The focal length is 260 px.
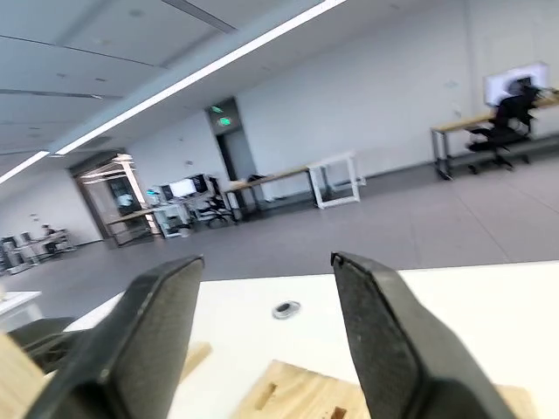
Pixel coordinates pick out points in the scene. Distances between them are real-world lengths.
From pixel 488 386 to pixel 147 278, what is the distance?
0.080 m

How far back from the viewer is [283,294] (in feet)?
1.693

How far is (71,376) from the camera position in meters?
0.051

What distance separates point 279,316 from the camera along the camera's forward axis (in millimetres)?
458

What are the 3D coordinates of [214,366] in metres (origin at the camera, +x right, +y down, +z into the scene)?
(-0.093, 0.206, 0.401)

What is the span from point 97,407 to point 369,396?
6.6 cm

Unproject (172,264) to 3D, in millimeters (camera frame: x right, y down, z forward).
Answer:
(-32, 11, 81)

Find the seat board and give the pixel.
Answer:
(306, 397)

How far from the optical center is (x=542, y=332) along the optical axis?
276mm

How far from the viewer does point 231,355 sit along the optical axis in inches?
16.12

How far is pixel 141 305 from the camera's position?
0.063 metres

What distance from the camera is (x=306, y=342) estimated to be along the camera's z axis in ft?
1.251

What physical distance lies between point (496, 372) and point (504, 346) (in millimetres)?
36

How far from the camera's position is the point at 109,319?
6.1 cm

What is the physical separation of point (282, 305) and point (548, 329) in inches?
13.75
